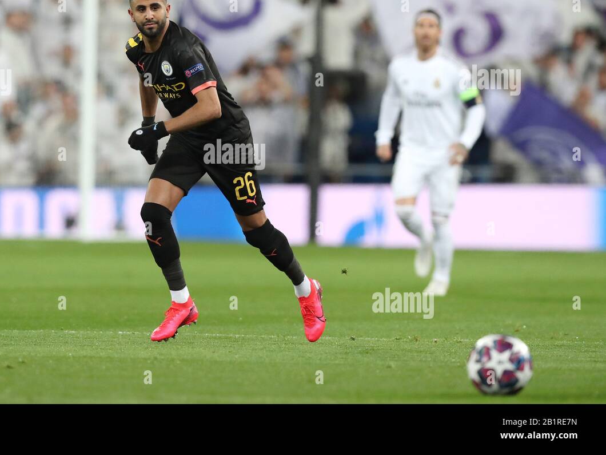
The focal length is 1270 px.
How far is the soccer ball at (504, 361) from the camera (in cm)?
625.4
